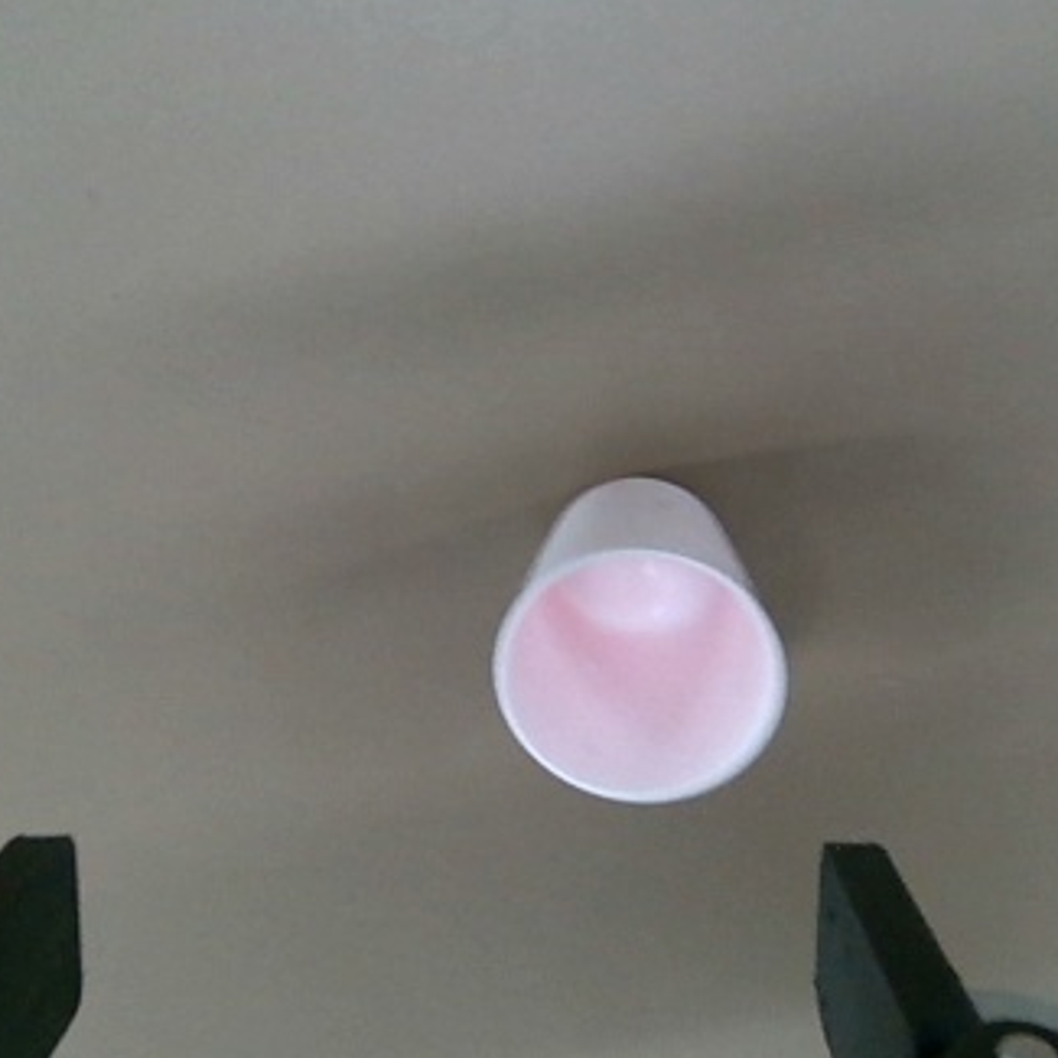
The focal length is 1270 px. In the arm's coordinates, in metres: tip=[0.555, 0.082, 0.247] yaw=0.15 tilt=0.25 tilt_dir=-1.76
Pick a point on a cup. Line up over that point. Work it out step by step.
Cup: at (639, 642)
Going straight down, the gripper lands at: (565, 345)
Error right in the image ≈ 0.025 m
Error up in the image ≈ -0.098 m
Image right, in the arm's axes = (cos(yaw), sin(yaw)) = (cos(0.15), sin(0.15)) = (0.989, 0.149)
Image up, in the arm's axes = (-sin(yaw), cos(yaw)) = (-0.149, 0.989)
Move = error right × image right + error up × image up = 0.025 × (0.989, 0.149) + (-0.098) × (-0.149, 0.989) = (0.039, -0.093) m
Target = tip + move = (0.555, 0.082) + (0.039, -0.093) = (0.594, -0.011) m
Distance to move = √(0.039² + (-0.093)²) = 0.101 m
Lined up already (within 0.02 m)? 0.101 ≥ 0.02, so no
